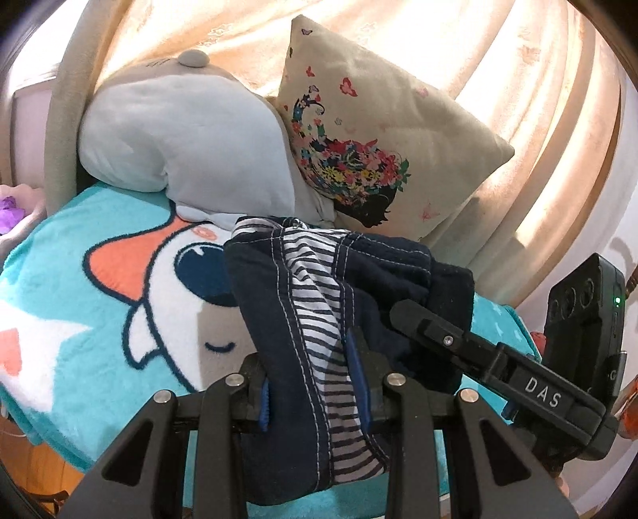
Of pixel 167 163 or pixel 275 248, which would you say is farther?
pixel 167 163

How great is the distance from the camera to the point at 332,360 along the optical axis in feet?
0.362

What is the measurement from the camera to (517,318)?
56.9cm

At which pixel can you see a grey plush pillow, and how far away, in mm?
[179, 140], 237 mm

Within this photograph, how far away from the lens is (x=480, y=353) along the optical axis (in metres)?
0.086

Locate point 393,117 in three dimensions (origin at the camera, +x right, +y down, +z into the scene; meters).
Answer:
(0.097, -0.190, 0.258)

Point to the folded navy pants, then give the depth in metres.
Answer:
(314,319), 0.117 metres

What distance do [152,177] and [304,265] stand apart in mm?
289

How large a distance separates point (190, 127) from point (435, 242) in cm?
49.1

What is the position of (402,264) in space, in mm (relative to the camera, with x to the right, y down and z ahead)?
(56, -2, 155)

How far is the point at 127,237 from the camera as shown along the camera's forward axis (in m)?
0.226

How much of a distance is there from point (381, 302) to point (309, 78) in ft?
0.936

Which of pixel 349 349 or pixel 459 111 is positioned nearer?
pixel 349 349

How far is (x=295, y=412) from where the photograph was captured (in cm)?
9.2

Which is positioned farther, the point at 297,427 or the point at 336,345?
the point at 336,345

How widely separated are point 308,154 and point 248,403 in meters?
0.330

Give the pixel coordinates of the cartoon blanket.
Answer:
[79,319]

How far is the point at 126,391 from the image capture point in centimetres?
12.7

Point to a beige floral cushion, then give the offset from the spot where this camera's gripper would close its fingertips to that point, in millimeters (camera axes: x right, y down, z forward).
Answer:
[379,132], offset (80, -208, 142)

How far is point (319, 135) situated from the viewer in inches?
11.74

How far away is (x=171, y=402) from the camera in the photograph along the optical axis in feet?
0.200
